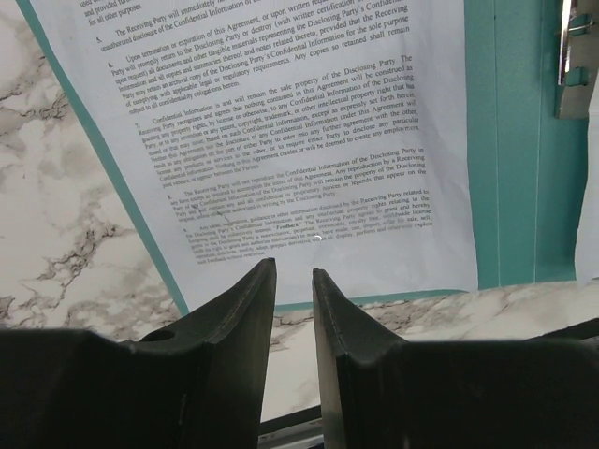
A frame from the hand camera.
**L/R offset to the teal-green folder at <527, 154> from the tips in inches? A rough figure will do. Write numbers in words.**
right by five inches

**What is the depth value of the teal-green folder at <527, 154> in inches? A rough figure will do. Write numbers in words.**
eight inches

**Going 6.7 inches along the direction the fingers point: short of the silver metal clip at <578, 50> still? Yes or no?**
no

**distance left right from fingers to the silver metal clip at <578, 50> in inches? A rough figure will do. Write numbers in words.**
right by five inches

